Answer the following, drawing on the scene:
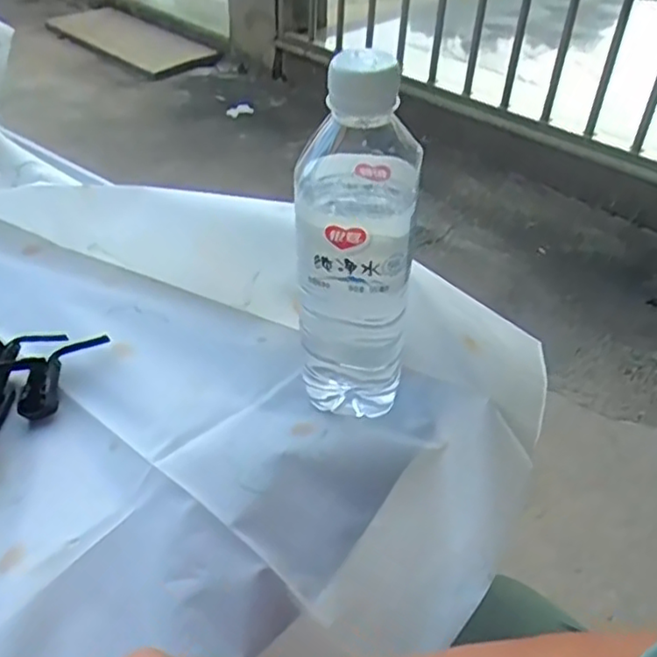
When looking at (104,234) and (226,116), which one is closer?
(104,234)

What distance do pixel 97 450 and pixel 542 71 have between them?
6.477 feet

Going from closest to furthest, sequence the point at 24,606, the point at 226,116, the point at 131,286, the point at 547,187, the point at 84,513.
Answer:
1. the point at 24,606
2. the point at 84,513
3. the point at 131,286
4. the point at 547,187
5. the point at 226,116

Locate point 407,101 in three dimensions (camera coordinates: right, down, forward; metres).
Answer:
(0.247, -0.709, 2.106)

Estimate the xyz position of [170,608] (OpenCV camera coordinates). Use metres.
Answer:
(-0.076, 0.135, 0.326)

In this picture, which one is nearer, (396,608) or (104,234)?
(396,608)

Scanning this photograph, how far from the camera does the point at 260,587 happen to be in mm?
333

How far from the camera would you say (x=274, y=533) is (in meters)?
0.351

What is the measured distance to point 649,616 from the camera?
2.835 feet

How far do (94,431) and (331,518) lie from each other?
155mm

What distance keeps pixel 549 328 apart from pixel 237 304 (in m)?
1.007

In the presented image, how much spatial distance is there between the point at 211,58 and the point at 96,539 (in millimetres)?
2344

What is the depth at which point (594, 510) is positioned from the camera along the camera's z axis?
973 millimetres

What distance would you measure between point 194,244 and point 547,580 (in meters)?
0.704

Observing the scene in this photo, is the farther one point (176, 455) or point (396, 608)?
point (176, 455)

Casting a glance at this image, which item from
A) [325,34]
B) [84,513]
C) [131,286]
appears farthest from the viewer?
[325,34]

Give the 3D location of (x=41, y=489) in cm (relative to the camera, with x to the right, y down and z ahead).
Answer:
(-16.2, 9.1, 38.1)

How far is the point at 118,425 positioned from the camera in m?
0.405

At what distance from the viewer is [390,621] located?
0.336 meters

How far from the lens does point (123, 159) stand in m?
1.941

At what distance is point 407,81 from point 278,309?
5.783 feet

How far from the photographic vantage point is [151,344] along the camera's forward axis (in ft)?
1.496

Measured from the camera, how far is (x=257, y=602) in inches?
12.98
